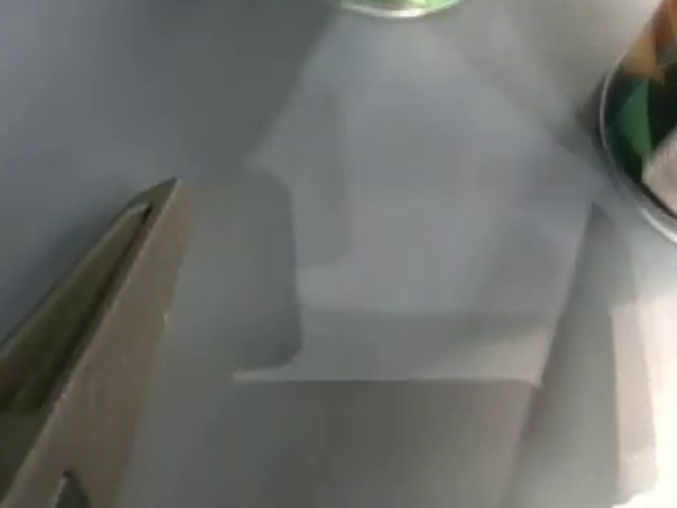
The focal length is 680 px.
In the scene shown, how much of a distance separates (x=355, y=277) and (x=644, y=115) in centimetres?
7.0

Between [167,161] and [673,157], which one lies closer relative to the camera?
[673,157]

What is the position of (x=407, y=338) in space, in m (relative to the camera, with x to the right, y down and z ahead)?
(0.014, 0.017, 0.139)

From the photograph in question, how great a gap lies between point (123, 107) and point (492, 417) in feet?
0.35

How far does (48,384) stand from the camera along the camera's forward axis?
8.7cm

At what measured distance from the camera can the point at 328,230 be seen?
147 mm

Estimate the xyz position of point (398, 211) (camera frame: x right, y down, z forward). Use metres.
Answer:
(0.013, -0.009, 0.148)

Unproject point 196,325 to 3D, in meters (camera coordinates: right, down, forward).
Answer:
(-0.028, 0.015, 0.142)

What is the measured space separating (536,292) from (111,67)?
10.9 centimetres

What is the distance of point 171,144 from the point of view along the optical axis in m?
0.16

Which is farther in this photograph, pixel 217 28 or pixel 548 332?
pixel 217 28

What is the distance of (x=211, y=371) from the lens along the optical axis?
139mm

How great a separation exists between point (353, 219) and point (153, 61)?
6.2 cm

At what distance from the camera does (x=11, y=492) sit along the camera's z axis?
0.07 meters

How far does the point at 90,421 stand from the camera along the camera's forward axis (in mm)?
88

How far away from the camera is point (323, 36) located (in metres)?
0.16

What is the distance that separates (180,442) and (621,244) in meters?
0.10

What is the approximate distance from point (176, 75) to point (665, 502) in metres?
0.14

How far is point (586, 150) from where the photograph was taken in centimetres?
15.0

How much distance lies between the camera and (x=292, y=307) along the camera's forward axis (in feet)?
0.47

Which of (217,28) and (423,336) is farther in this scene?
(217,28)
